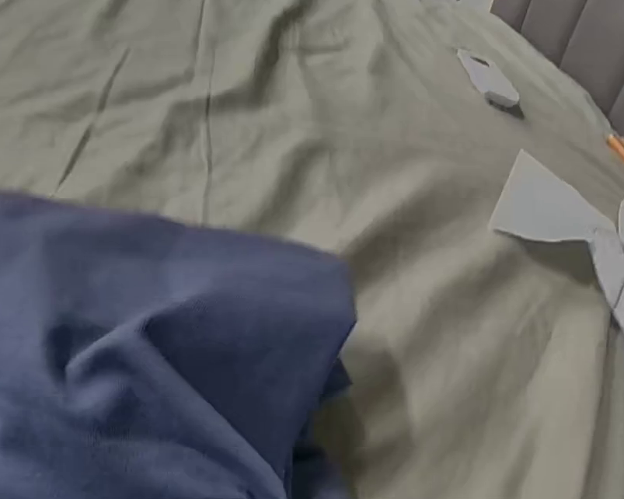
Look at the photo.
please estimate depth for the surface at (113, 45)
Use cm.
34.9cm
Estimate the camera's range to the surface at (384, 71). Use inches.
16.5in
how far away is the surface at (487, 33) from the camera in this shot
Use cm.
72.8cm
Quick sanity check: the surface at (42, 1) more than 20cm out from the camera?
yes
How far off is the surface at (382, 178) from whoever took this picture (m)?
0.285m
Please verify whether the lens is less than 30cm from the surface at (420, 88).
no
